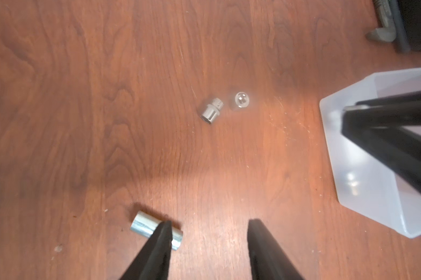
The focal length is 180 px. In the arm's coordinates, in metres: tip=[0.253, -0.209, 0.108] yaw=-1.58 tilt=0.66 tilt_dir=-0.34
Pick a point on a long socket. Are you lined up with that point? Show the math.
Long socket: at (143, 225)
Where the gripper would land if it went straight down: (188, 189)
Offset right in the picture ≈ -0.043 m
Offset up in the picture ≈ -0.025 m
Picture right, in the arm's axes = (cos(yaw), sin(yaw)) = (cos(-1.58), sin(-1.58)) = (-0.009, -1.000)
Picture up, in the arm's axes = (-sin(yaw), cos(yaw)) = (1.000, -0.009)
Move = offset right × picture right + offset up × picture up = -0.043 × (-0.009, -1.000) + (-0.025) × (1.000, -0.009) = (-0.025, 0.043) m
New position = tip + move = (0.253, -0.209) + (-0.025, 0.043) = (0.228, -0.166) m
Distance to move = √((-0.025)² + 0.043²) = 0.050 m
Lined up (within 0.02 m)? 0.050 ≥ 0.02, so no
